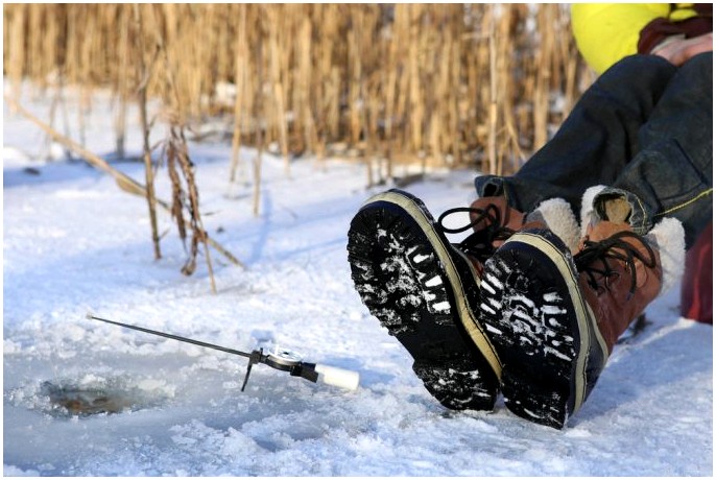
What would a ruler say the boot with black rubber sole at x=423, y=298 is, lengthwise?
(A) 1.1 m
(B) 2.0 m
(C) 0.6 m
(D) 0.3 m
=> D
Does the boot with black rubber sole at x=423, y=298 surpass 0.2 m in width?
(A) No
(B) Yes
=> A
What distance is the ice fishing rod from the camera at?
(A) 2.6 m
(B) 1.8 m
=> B
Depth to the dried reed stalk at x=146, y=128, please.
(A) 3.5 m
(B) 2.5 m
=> B
